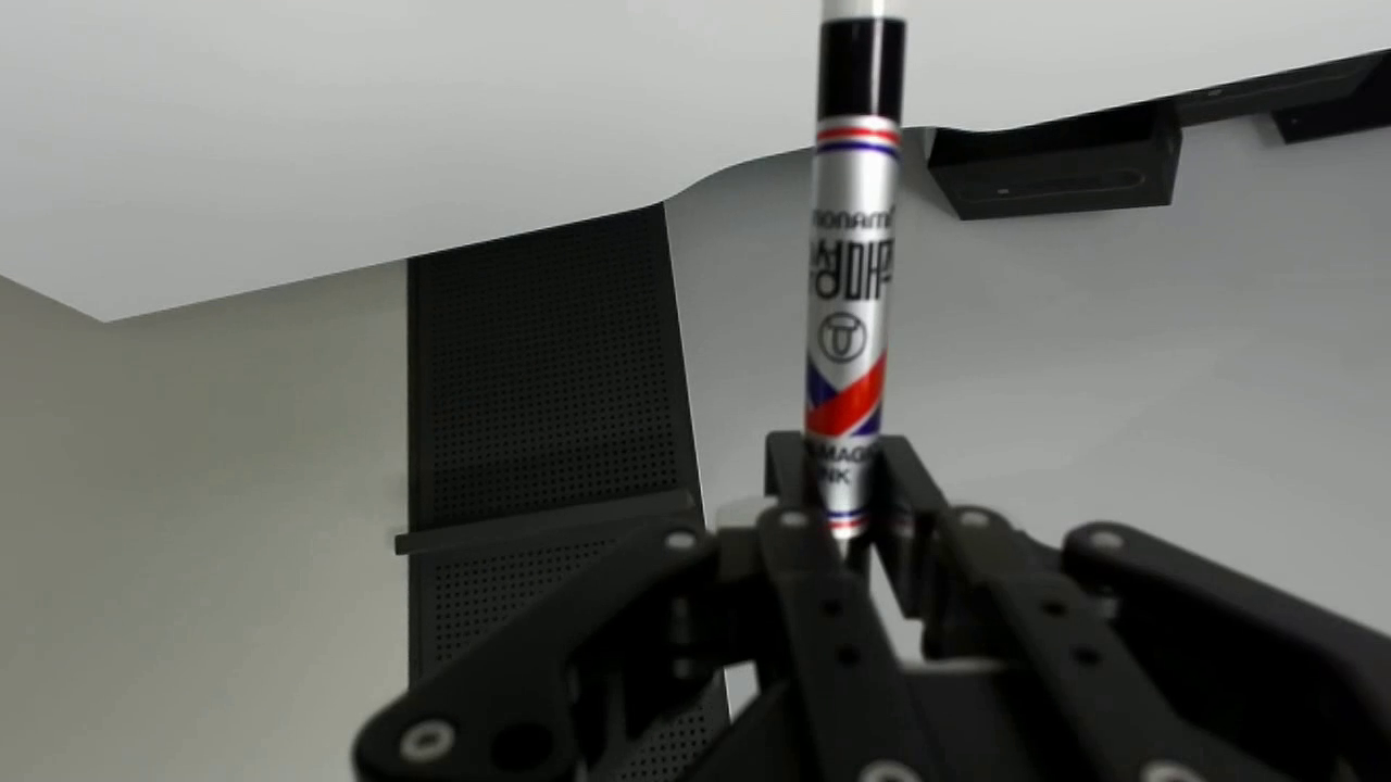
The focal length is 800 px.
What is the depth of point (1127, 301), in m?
0.828
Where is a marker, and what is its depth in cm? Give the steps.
Location: (848, 72)
Edges: (809, 267), (892, 271)
Size in the image = sqrt((892 - 809)^2 + (271 - 267)^2) = 83 px
True size ≈ 1.5 cm
Depth = focal length * true size / size in the image = 800 * 1.5 / 83 = 14.5 cm
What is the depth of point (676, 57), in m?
0.471
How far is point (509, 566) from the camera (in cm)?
85.1
